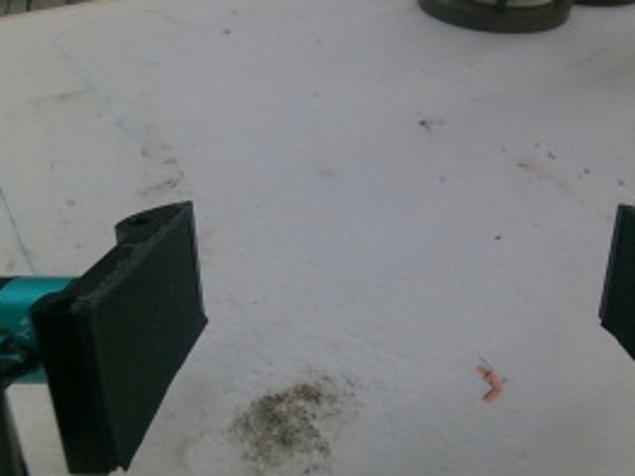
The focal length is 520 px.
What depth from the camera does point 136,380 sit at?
7.5 centimetres

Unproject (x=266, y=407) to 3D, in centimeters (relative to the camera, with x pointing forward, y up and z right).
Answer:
(13.4, -4.3, -1.2)

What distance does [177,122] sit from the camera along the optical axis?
24.4cm

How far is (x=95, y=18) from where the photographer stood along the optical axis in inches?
13.61

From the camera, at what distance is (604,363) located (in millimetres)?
141

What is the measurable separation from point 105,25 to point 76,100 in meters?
0.103

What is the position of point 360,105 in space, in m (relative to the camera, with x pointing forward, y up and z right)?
(0.256, 0.066, 0.022)

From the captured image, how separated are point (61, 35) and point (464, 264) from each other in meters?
0.287

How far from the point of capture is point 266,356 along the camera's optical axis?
0.477 feet

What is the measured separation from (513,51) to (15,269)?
281 millimetres

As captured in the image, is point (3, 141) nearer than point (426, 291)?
No

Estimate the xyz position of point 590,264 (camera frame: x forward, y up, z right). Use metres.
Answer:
(0.170, -0.009, 0.092)

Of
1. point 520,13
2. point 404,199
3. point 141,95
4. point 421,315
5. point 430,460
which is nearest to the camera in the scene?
point 430,460

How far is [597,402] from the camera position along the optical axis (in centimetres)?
13.2

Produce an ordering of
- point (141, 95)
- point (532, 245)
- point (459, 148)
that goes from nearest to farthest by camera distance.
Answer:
point (532, 245)
point (459, 148)
point (141, 95)

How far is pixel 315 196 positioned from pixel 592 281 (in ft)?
0.332

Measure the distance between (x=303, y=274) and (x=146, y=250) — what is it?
9.2 centimetres

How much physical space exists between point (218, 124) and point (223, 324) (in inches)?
4.62

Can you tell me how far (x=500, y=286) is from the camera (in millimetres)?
164

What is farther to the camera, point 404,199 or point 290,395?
point 404,199

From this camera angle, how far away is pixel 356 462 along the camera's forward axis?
0.402 feet

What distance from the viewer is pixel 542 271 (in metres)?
0.168

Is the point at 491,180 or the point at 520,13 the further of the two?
the point at 520,13
